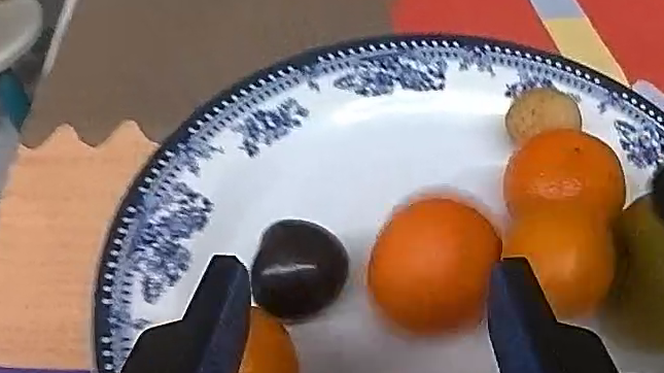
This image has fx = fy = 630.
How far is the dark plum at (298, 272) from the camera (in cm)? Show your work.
Physical size ≈ 2.7 cm
Opposite edges: (254, 256), (344, 289)
Size in the image = √((344 - 254)² + (289 - 256)²) = 96 px
Distance from the camera = focal length × physical size / size in the image = 630 × 2.7 / 96 = 17.7 cm
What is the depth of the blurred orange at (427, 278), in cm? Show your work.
Physical size ≈ 4.0 cm
Opposite edges: (411, 335), (452, 195)
Size in the image = √((452 - 411)² + (335 - 195)²) = 146 px
Distance from the camera = focal length × physical size / size in the image = 630 × 4.0 / 146 = 17.3 cm
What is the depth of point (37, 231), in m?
0.20
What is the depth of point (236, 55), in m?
0.28
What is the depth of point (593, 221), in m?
0.17
